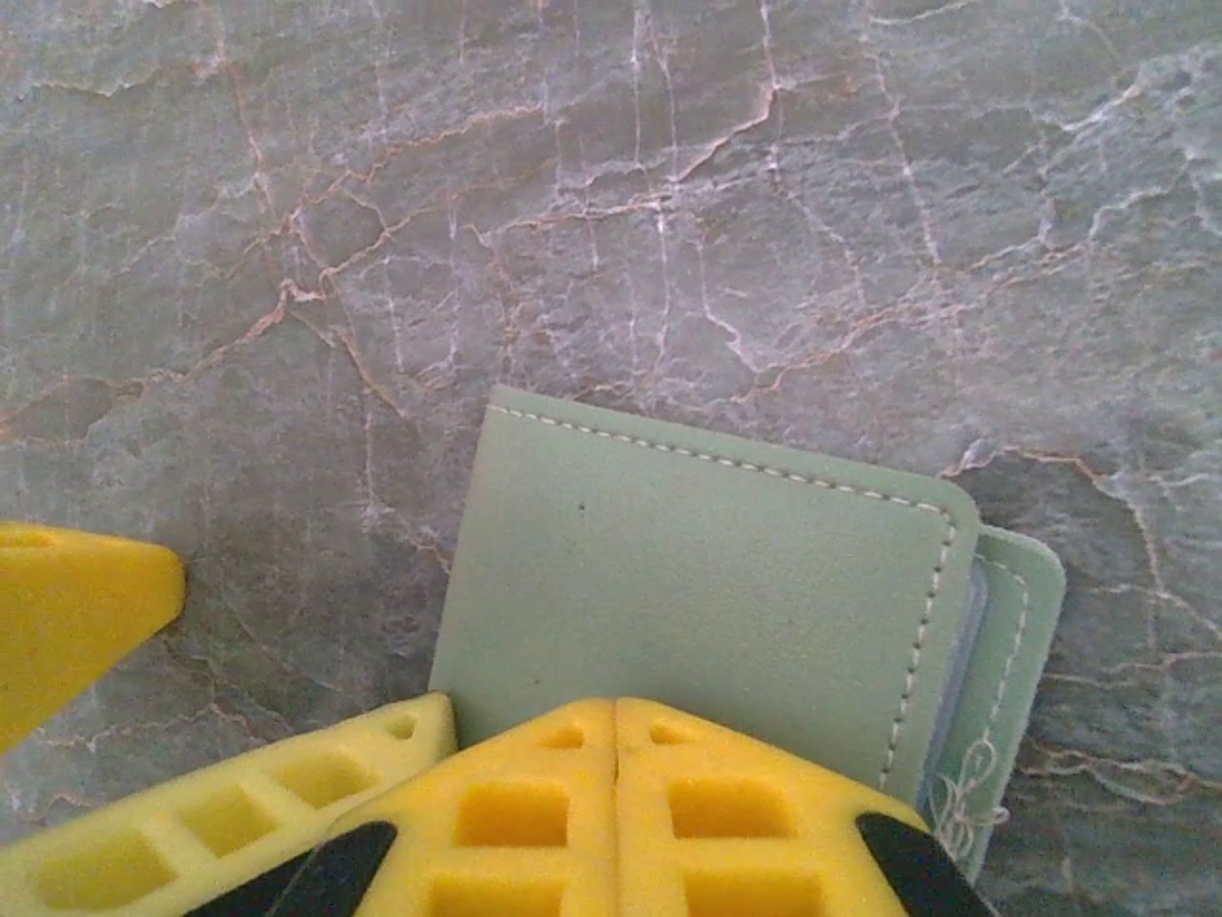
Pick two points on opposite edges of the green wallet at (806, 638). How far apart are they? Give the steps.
Real size ≈ 7.1 cm
Endpoints: (457, 549), (1032, 697)
Apparent size = √((1032 − 457)² + (697 − 549)²) = 594 px
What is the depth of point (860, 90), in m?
0.088
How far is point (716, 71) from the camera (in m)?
0.097
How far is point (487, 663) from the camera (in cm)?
10.0
